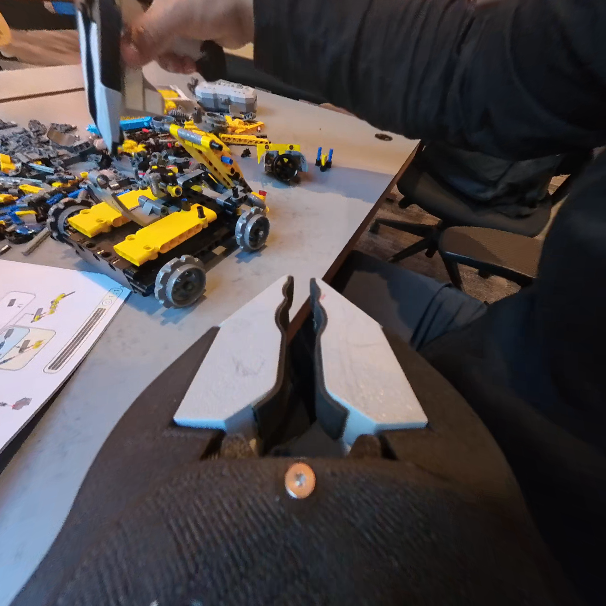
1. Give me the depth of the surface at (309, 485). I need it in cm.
about 5.1 cm
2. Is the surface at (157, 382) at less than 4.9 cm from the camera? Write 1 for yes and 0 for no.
0
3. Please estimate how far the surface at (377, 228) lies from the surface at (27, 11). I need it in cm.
about 191.2 cm
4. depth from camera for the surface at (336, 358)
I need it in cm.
about 8.2 cm
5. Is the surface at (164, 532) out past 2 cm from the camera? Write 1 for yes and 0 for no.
1
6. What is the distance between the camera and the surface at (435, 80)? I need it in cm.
about 24.3 cm
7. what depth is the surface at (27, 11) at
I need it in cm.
about 114.8 cm
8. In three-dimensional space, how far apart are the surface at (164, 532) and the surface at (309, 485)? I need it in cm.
about 2.6 cm
